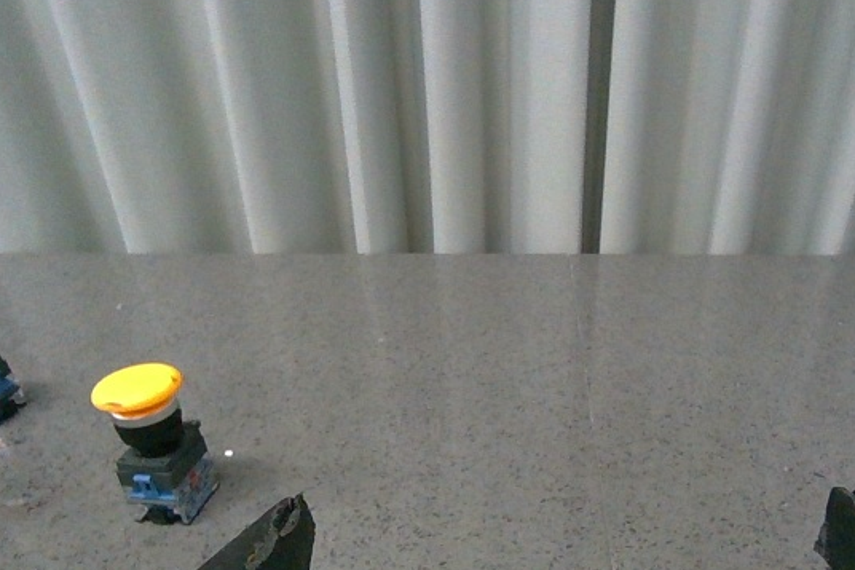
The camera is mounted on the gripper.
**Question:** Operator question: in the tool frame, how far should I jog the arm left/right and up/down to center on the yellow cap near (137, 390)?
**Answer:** 165mm left; 76mm down.

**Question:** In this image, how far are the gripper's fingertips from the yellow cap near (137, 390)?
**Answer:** 240mm.

